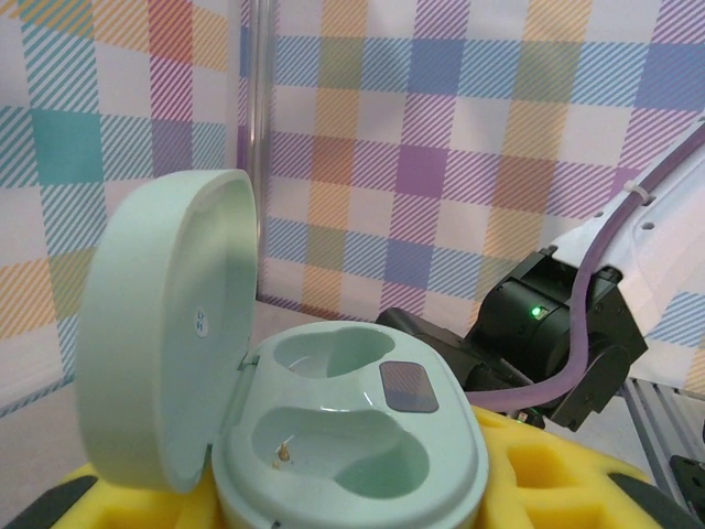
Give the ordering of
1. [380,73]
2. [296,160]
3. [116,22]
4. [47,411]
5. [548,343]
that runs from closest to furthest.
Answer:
[548,343] → [47,411] → [116,22] → [380,73] → [296,160]

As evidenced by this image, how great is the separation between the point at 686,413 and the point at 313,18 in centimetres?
89.4

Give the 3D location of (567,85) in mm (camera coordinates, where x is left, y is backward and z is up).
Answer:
(-347, -670, 282)

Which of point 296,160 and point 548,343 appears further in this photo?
point 296,160

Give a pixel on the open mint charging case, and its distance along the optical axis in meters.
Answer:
(353, 441), 0.066 meters

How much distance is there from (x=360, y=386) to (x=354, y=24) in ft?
2.718

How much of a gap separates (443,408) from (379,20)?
819mm

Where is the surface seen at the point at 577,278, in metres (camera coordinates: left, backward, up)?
(-0.129, -0.239, -0.007)

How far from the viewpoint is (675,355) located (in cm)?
69.4

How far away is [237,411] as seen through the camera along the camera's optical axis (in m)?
0.069

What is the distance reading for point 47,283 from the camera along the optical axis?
54.1 cm

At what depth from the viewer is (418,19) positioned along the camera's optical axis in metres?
0.728

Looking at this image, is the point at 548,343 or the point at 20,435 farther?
the point at 20,435

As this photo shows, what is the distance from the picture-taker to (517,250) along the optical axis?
2.475 ft

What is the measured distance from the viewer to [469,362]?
0.750 feet

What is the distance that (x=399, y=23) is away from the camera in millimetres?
740

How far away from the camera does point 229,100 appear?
2.633 feet

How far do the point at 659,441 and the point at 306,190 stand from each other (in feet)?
2.298
